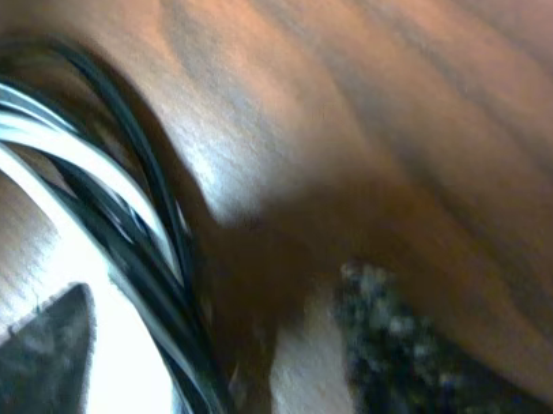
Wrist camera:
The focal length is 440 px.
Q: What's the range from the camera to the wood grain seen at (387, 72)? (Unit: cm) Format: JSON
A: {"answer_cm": 9}
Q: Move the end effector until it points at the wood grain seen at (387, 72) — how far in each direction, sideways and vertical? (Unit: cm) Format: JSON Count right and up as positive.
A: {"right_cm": 4, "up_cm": 5}
